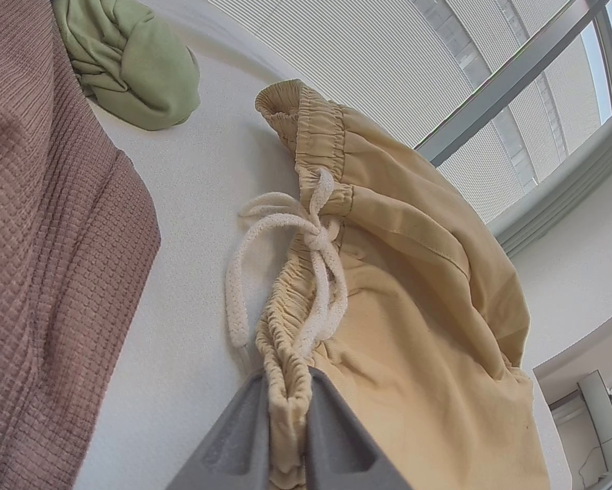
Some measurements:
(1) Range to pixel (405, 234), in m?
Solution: Approximately 0.144 metres.
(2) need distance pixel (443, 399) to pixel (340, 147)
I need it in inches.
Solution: Approximately 6.5 inches.
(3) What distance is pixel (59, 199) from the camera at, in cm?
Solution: Approximately 5.9 centimetres.
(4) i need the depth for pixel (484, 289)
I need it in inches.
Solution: Approximately 6.7 inches.
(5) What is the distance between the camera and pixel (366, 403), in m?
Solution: Approximately 0.118 metres.
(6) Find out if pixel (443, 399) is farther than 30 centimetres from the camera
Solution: No.
